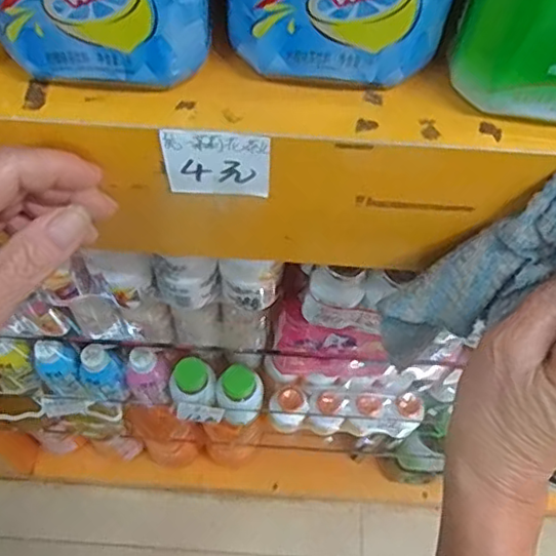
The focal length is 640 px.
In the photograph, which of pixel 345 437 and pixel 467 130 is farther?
pixel 345 437

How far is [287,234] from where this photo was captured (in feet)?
1.141

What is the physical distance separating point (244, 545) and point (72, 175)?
1125 mm

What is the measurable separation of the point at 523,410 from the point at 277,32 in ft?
0.626

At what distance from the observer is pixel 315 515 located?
123.4 centimetres

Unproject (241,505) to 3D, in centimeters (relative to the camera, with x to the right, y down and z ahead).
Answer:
(-7.0, 43.5, 124.7)

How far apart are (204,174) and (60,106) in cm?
7.1

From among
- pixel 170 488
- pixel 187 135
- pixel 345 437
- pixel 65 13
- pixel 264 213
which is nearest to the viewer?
pixel 65 13

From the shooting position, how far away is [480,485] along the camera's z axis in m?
0.293

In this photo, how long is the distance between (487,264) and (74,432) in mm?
966

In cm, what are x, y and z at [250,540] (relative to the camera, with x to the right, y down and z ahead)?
(-5.3, 50.2, 124.9)

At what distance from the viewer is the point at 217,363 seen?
31.50 inches

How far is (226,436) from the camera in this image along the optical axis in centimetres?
102.4

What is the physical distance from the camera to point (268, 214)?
33.7cm

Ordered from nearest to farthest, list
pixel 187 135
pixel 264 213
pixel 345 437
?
pixel 187 135 → pixel 264 213 → pixel 345 437

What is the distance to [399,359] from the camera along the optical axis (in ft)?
1.244

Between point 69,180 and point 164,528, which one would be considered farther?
point 164,528

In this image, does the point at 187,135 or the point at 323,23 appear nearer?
the point at 323,23

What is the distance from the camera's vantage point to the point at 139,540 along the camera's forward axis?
1.268 meters

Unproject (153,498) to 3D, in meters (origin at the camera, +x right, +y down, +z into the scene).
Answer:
(-0.243, 0.427, 1.261)

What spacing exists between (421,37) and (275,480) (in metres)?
1.081

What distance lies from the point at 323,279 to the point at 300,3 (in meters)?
0.265

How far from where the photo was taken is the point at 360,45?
0.256 m
